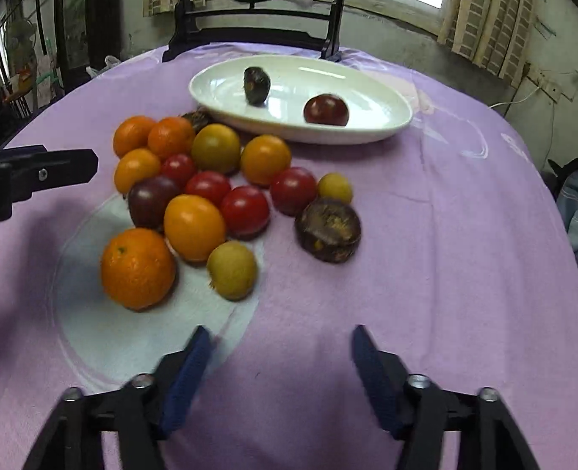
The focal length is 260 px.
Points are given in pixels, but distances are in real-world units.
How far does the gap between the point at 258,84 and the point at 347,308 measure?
0.228 meters

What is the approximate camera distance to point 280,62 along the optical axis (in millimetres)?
337

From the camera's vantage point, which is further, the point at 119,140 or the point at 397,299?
the point at 119,140

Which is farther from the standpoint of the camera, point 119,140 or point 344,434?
point 119,140

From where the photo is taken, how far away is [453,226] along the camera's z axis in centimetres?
18.8

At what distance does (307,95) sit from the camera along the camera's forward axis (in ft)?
0.987

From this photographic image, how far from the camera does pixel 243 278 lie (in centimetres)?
12.7

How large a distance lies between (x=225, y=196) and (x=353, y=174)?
0.114 m

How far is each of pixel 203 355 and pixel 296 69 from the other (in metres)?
0.392

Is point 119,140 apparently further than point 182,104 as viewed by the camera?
No

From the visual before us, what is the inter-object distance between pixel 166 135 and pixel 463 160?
31.2cm

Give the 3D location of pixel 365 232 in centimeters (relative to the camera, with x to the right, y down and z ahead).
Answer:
(5.3, -0.2, 17.6)

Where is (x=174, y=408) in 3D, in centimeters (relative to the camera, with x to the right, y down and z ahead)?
(-3.6, 5.3, 6.2)

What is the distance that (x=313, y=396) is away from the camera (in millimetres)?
109

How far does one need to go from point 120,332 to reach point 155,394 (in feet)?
0.247

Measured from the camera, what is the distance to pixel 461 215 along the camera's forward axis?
19.8 centimetres

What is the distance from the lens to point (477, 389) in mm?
107

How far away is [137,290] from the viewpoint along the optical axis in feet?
0.363

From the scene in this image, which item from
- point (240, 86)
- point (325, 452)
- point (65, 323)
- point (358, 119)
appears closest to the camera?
point (325, 452)

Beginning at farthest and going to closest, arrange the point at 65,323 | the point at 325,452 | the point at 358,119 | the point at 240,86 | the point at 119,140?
the point at 240,86, the point at 358,119, the point at 119,140, the point at 65,323, the point at 325,452

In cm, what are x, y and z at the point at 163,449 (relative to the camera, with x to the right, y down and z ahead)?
(-6.1, 10.1, 8.2)

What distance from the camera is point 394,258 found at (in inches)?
6.48

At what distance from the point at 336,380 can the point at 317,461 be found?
0.143ft
